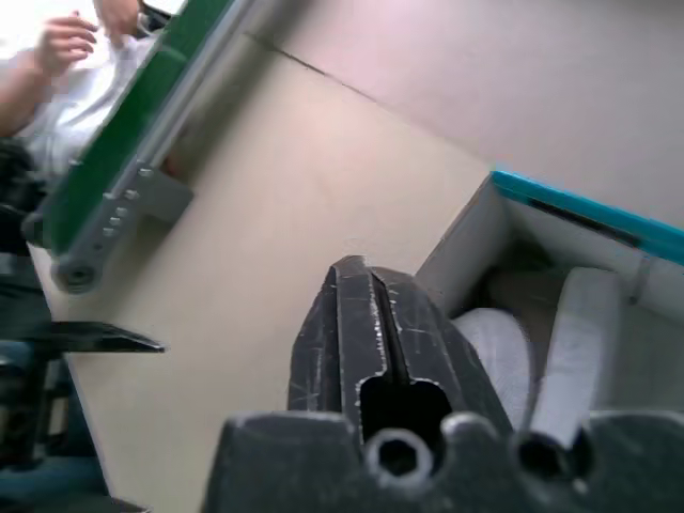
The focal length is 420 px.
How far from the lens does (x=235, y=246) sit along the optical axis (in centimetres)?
34.1

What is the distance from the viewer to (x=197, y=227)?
37.5 cm

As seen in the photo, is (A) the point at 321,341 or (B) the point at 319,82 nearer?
(A) the point at 321,341

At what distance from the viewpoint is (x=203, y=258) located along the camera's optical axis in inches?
14.00

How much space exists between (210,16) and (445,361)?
0.386 metres

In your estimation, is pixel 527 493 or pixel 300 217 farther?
pixel 300 217

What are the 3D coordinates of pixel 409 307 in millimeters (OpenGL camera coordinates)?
(12, -9, -70)

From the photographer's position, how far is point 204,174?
0.396 metres

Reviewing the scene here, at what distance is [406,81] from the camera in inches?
13.93

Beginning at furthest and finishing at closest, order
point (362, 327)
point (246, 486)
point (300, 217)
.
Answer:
point (300, 217)
point (362, 327)
point (246, 486)

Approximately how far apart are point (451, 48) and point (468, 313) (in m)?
0.235

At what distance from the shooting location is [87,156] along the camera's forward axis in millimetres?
361

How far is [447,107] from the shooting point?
1.065 feet

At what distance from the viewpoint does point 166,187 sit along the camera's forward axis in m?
0.376

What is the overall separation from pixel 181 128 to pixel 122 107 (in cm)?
5.5

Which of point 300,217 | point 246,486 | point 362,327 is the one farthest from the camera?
point 300,217

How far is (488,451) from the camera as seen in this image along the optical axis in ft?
0.160

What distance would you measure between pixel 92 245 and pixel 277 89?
21.0cm

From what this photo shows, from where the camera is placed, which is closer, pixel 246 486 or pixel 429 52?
pixel 246 486

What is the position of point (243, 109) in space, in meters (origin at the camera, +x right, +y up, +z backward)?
(-0.089, 0.139, -0.399)

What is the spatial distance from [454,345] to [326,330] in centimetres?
2.0

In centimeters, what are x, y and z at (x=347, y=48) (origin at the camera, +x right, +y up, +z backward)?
(1.0, 19.9, -40.3)

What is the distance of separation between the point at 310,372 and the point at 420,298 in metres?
0.023
